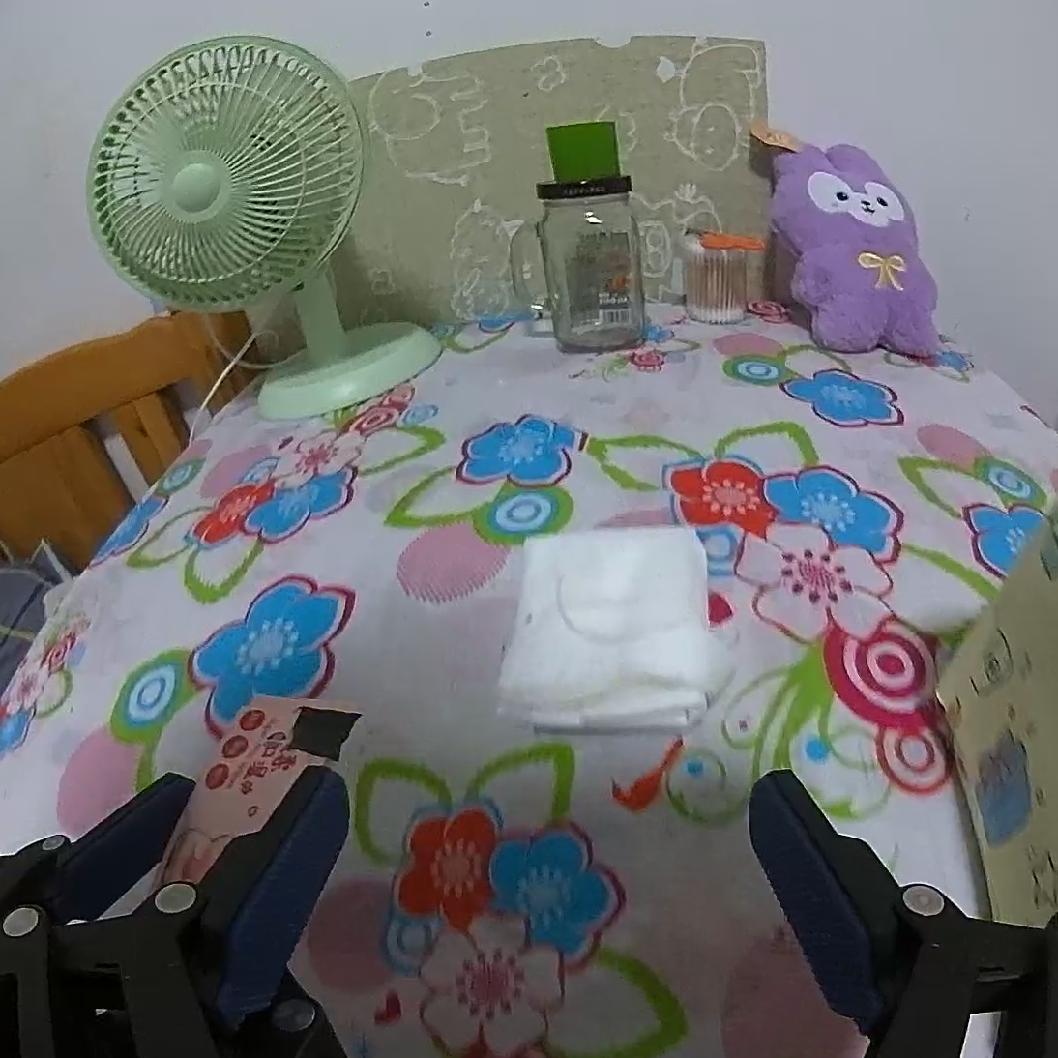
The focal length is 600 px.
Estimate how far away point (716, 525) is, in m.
0.261
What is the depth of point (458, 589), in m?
0.256
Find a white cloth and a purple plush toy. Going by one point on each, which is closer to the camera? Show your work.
White cloth: at (613, 647), depth ≈ 18.8 cm
Purple plush toy: at (866, 289), depth ≈ 36.4 cm
Compare the depths: 18.8 < 36.4
Answer: white cloth
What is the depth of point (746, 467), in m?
0.295
